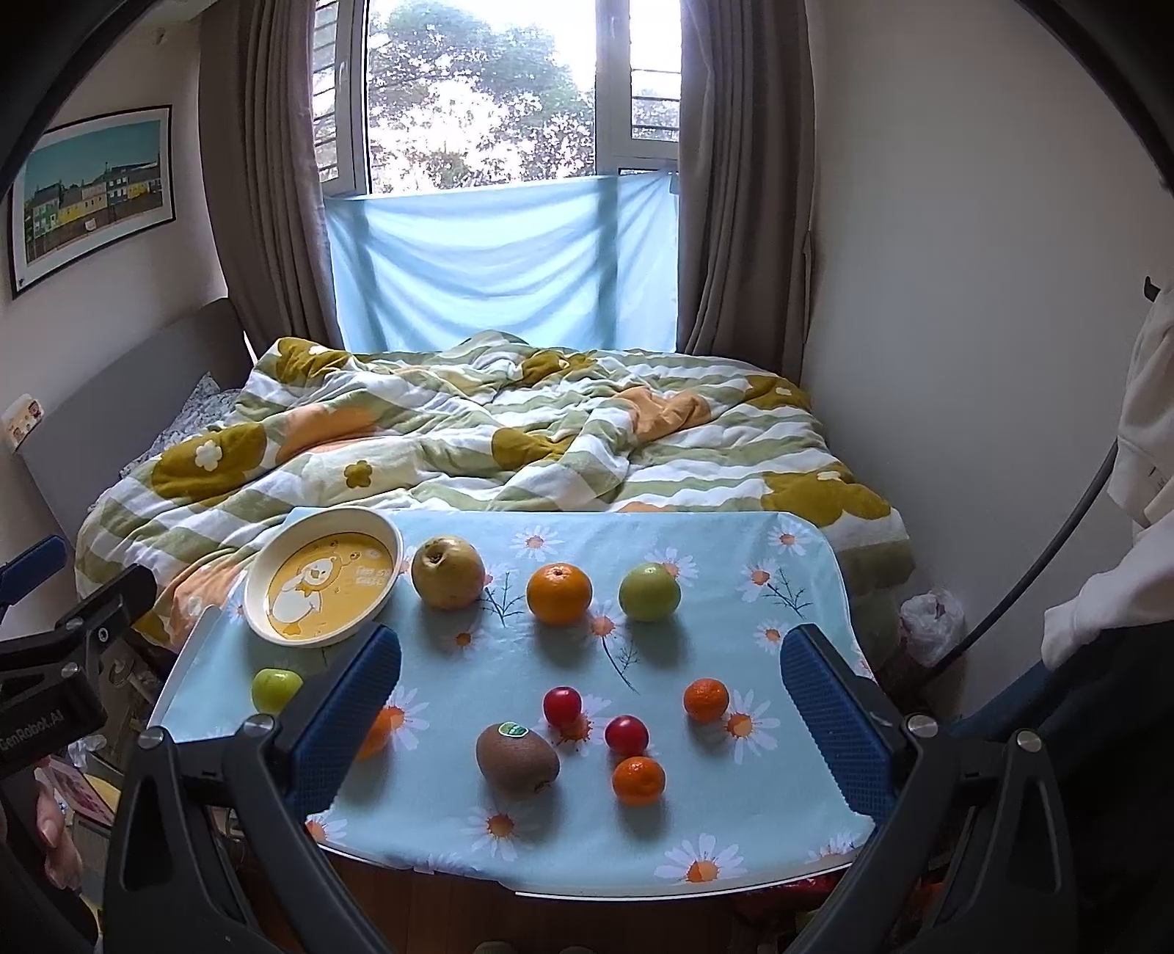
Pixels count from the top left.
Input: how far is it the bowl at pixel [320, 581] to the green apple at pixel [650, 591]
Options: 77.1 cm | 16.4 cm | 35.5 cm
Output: 35.5 cm
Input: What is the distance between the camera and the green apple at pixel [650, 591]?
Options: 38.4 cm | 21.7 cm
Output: 38.4 cm
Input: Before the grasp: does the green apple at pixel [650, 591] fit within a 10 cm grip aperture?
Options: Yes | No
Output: Yes
